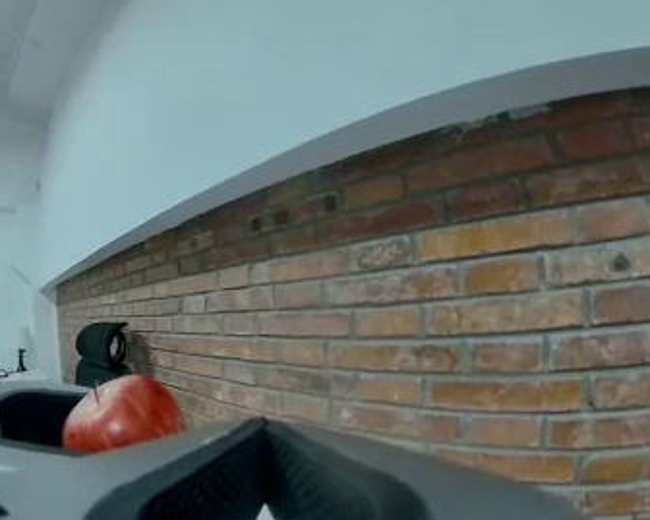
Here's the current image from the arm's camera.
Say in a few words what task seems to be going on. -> picking up or placing fruit
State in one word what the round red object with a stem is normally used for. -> eating
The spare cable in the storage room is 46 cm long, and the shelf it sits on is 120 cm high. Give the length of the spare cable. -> 46 cm
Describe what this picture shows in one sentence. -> A red apple sits at the lower left among grey and black objects, in front of a brick wall with a smooth pale surface above it.
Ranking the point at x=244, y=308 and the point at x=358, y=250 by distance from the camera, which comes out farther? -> the point at x=244, y=308
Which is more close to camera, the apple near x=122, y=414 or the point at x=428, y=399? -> the apple near x=122, y=414
